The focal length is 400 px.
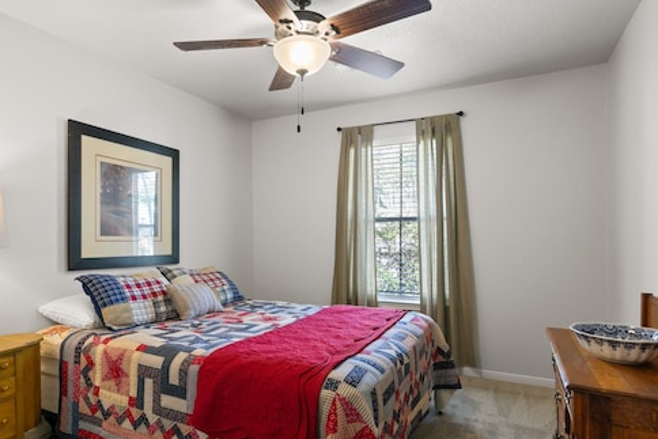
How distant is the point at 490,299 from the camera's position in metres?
3.76

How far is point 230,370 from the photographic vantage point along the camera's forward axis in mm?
1793

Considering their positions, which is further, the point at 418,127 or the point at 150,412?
the point at 418,127

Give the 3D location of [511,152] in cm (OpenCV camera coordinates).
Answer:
(164, -59, 376)

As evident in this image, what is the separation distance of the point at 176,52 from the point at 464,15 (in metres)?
2.06

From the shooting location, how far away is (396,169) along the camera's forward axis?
4.20 m

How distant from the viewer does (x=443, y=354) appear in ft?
9.46

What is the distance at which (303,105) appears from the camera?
435cm

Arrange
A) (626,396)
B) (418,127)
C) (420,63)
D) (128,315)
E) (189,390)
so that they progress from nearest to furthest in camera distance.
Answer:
1. (626,396)
2. (189,390)
3. (128,315)
4. (420,63)
5. (418,127)

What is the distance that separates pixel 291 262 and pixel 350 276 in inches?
31.4

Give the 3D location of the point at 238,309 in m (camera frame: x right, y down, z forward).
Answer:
(-0.75, 0.74, 3.17)

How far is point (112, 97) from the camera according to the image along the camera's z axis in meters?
3.14

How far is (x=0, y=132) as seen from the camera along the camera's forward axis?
2.41 metres

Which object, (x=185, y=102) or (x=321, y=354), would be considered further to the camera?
(x=185, y=102)

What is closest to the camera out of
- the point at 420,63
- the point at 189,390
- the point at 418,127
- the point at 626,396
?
the point at 626,396

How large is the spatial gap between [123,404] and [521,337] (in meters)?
3.26

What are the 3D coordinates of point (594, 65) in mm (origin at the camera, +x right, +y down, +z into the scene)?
(2188, -1263, 3538)

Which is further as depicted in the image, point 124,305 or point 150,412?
point 124,305

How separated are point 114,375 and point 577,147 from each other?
3.89 m

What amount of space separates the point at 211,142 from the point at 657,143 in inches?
142

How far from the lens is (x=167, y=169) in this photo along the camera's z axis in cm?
361

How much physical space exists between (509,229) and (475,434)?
6.09 ft

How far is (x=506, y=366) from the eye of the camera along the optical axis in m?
3.68
